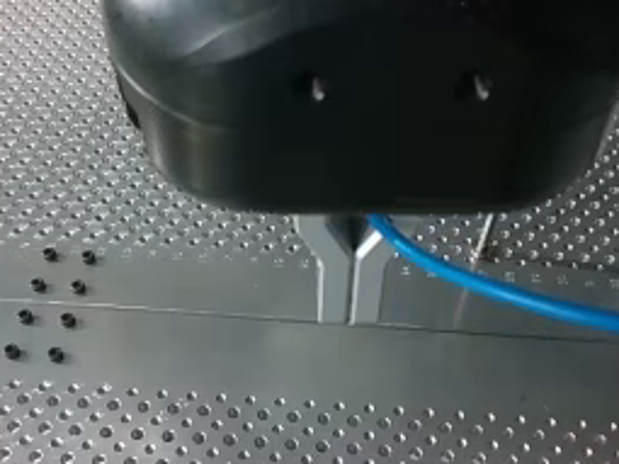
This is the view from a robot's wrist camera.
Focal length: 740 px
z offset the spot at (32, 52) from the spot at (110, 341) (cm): 23.6
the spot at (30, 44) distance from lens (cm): 76.4
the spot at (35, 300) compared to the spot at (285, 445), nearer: spot at (285, 445)
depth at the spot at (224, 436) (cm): 47.1
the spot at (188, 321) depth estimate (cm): 53.2
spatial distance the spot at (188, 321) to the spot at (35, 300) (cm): 11.5
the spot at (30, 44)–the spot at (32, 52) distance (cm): 1.4
